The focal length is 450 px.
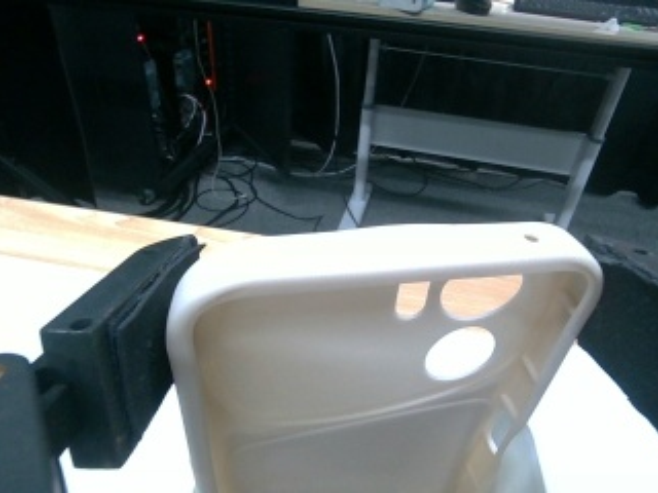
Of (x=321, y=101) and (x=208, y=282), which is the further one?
(x=321, y=101)

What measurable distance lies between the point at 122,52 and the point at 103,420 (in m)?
1.518

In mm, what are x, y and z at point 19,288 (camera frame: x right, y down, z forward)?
(-211, 29, 314)

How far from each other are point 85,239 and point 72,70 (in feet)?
3.518

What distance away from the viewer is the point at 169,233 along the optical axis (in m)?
0.401

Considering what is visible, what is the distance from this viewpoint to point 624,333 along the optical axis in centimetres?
8.2

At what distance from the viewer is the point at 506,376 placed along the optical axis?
3.98 inches

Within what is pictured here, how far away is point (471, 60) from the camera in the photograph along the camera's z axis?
4.889ft

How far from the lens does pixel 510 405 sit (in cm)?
10.4

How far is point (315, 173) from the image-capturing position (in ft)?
6.307

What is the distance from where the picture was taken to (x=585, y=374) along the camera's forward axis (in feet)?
0.889

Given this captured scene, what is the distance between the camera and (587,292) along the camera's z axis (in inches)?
3.22

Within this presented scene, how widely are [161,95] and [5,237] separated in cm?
145.9

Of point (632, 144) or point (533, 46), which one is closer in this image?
point (533, 46)

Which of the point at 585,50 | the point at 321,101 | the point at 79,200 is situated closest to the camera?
the point at 585,50

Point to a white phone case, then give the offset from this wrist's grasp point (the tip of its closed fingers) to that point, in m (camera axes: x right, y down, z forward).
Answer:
(327, 350), offset (-0.014, 0.013, -0.026)

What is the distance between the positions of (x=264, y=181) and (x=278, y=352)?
183.1 cm

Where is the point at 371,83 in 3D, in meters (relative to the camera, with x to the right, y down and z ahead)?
(0.141, -0.541, 1.472)
